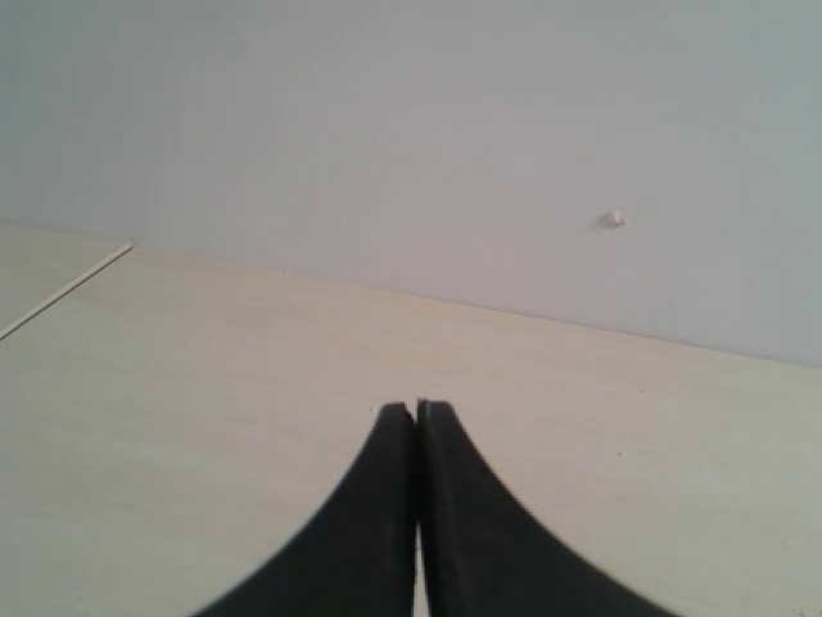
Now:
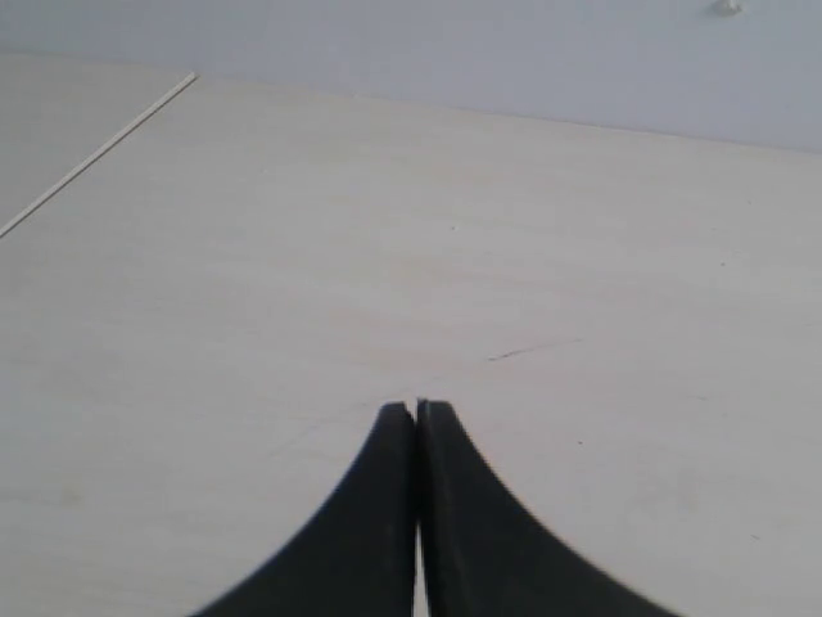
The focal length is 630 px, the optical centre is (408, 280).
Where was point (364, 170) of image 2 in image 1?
[288, 347]
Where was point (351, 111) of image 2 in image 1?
[280, 287]
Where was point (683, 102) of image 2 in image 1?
[581, 297]
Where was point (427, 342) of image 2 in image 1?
hidden
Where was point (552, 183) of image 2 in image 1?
[466, 366]
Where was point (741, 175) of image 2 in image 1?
[633, 365]
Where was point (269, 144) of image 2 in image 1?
[196, 318]
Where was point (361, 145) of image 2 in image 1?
[287, 322]
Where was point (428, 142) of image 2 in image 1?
[351, 321]
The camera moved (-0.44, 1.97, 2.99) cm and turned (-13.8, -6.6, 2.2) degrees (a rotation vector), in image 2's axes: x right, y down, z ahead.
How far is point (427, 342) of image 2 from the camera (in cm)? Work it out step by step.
Match in image 1: hidden, so can't triangulate
Estimated depth ≈ 39.4 cm
